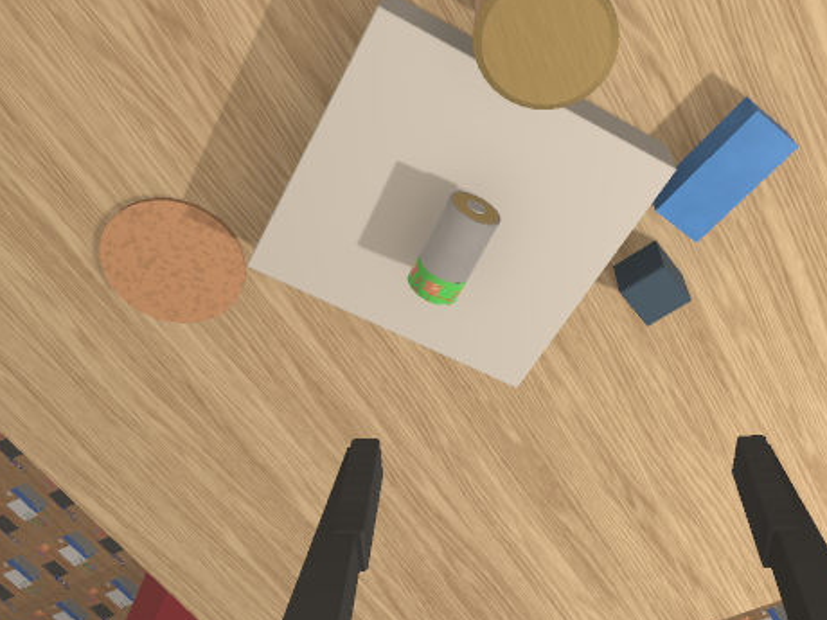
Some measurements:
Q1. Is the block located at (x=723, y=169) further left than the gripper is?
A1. No

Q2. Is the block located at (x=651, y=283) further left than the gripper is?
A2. No

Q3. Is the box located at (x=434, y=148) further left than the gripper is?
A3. Yes

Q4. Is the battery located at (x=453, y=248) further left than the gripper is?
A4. Yes

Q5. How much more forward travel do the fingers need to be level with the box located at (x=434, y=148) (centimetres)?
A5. 33.2 cm along the approach axis.

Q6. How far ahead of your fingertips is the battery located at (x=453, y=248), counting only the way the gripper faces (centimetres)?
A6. I'd say 29.9 cm.

